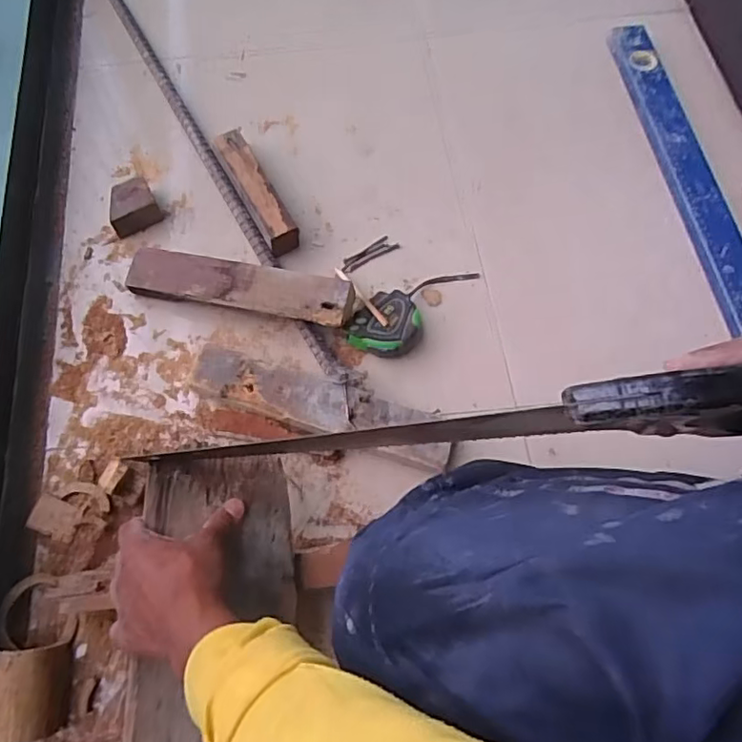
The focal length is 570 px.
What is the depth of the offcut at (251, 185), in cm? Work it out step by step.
Edge pixels: (221, 134), (291, 252)
Real size: about 18.3 cm
Size in pixels = sqrt((291 - 221)^2 + (252 - 134)^2) = 137 px
Depth = focal length * real size / size in pixels = 570 * 18.3 / 137 = 76.1 cm
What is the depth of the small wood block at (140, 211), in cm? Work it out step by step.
Edge pixels: (118, 183), (144, 231)
Real size: about 7.4 cm
Size in pixels = sqrt((144 - 118)^2 + (231 - 183)^2) = 55 px
Depth = focal length * real size / size in pixels = 570 * 7.4 / 55 = 76.7 cm
